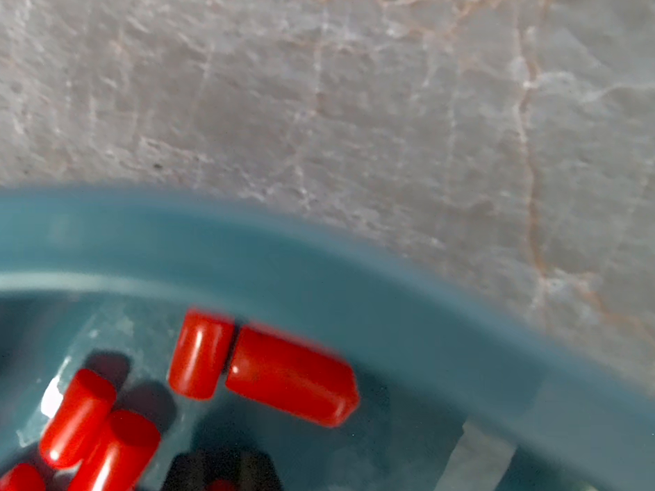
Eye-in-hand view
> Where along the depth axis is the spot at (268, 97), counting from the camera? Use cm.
8.6
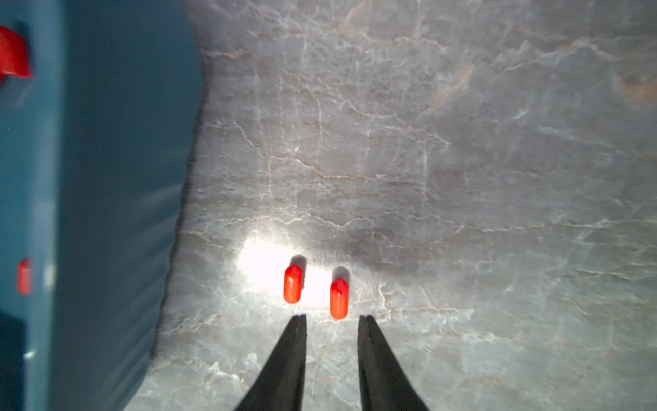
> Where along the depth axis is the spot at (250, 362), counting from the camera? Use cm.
13.8
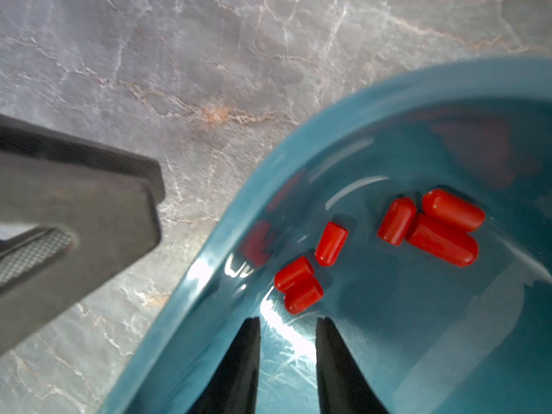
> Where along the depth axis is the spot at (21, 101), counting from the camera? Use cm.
14.2
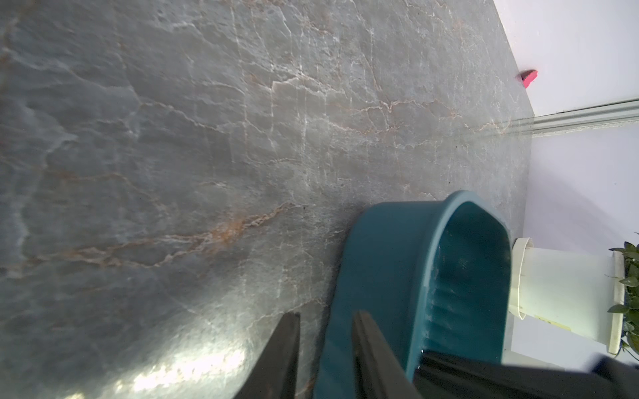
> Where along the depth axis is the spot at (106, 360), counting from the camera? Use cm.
8.2
